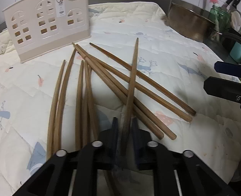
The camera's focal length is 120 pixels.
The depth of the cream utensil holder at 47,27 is 18 cm.
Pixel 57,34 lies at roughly 20 cm from the camera.
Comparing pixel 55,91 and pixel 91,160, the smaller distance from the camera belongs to pixel 91,160.
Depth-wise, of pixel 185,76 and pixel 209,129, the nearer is pixel 209,129.
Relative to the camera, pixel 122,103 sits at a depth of 15 cm.
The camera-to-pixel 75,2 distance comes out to 17 cm.
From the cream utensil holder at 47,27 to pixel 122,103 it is 22 cm.
